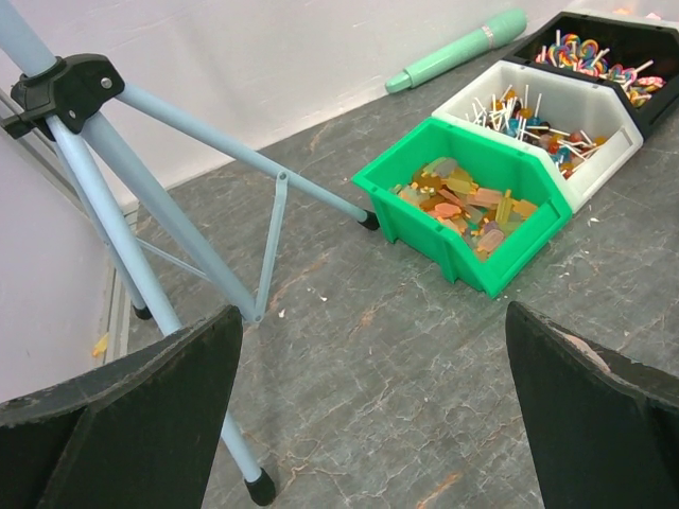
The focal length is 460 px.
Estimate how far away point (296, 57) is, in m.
0.655
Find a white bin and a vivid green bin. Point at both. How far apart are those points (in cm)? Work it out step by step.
White bin: at (580, 105), depth: about 48.2 cm
Vivid green bin: at (503, 169), depth: about 45.6 cm
Offset across the image: about 11.6 cm
Depth offset = 48.2 - 45.6 = 2.6 cm
Distance = sqrt(offset across the image^2 + depth offset^2) = sqrt(11.6^2 + 2.6^2) = 11.9 cm
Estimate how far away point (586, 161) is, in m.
0.445
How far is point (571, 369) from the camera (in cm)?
9.8
